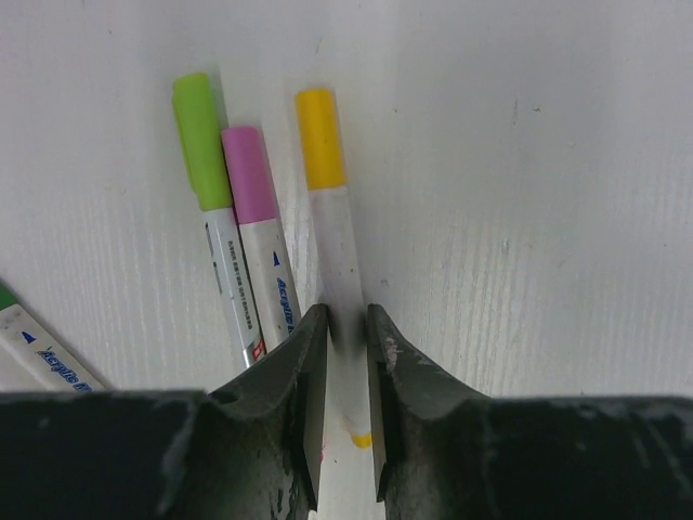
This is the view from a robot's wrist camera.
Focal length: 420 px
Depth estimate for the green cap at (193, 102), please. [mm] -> Its depth is about 131 mm.
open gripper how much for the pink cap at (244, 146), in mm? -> Probably around 13 mm.
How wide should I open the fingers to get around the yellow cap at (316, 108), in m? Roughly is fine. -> Best guess: 0.01 m.
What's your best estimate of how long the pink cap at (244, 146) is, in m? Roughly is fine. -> About 0.03 m.
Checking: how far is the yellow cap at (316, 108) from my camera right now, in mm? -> That's 132 mm.
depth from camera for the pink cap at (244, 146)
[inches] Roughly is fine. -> 5 in or so.
